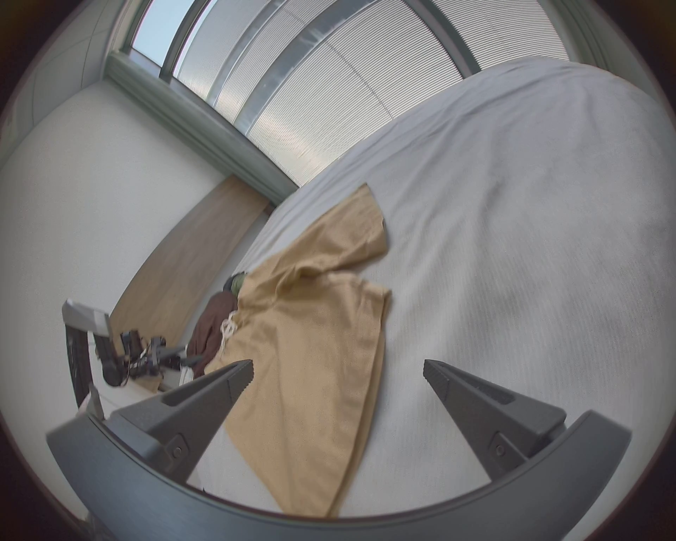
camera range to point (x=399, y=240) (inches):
8.0
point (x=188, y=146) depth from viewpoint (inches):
40.6
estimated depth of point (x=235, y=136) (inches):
40.0
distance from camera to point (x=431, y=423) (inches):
3.3
